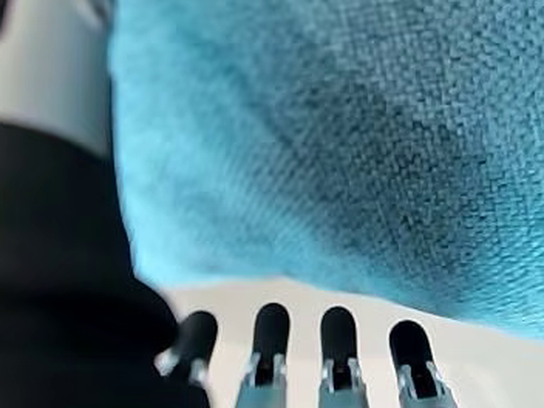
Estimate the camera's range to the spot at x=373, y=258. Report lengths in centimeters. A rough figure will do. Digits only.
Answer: 14
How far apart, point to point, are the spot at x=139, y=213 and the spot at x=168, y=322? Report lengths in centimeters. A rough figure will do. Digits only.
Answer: 11
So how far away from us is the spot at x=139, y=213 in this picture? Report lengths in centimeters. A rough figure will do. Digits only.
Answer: 17
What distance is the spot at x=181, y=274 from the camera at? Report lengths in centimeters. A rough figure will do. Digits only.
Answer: 18
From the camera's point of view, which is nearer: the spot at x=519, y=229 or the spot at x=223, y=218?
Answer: spot at x=519, y=229
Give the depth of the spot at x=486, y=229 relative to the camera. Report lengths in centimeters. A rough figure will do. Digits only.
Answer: 13
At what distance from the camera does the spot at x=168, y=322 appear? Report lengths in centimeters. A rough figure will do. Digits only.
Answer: 6
